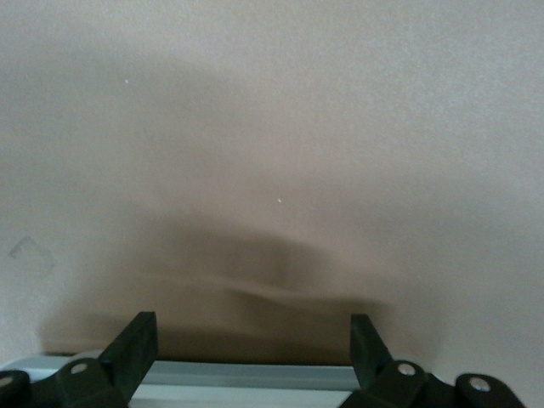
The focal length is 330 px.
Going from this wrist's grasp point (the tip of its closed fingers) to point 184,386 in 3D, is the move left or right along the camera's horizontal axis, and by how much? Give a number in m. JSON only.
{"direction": "left", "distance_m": 0.044}

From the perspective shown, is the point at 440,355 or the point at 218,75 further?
the point at 440,355

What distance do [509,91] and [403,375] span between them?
0.472 feet

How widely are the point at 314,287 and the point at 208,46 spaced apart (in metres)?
0.144

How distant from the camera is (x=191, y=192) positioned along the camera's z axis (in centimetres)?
18.0

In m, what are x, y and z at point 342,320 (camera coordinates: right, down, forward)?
(0.043, 0.071, 0.207)

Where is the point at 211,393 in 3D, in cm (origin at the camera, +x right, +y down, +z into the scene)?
(-3.8, 11.1, 19.6)

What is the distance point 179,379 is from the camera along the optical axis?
0.660 feet

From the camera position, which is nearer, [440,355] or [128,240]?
[128,240]

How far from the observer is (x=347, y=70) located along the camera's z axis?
15.7cm

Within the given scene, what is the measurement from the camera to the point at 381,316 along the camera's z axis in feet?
0.675

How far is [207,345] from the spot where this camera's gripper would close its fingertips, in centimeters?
6.8

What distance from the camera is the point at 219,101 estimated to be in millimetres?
163

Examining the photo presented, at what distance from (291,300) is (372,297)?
0.050m

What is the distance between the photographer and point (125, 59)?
0.517ft

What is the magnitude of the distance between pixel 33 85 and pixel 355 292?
0.679 ft

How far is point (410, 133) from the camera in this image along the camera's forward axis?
0.167 m

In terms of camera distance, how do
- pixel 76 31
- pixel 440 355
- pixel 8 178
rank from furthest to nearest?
pixel 440 355, pixel 8 178, pixel 76 31

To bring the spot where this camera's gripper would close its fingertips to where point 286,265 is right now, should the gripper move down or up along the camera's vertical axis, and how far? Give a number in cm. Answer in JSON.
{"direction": "up", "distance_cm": 2.8}

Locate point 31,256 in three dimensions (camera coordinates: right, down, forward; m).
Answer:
(-0.146, 0.029, 0.196)

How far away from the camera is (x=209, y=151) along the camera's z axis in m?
0.172

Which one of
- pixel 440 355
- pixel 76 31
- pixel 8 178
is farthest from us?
pixel 440 355

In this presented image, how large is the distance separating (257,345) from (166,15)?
194mm

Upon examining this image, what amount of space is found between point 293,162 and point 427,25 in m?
0.088

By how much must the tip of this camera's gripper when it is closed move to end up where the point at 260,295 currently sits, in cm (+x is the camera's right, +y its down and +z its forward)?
(0.2, -0.8, 3.8)

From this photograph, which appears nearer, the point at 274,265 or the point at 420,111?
the point at 420,111

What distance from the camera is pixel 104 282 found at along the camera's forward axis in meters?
0.201
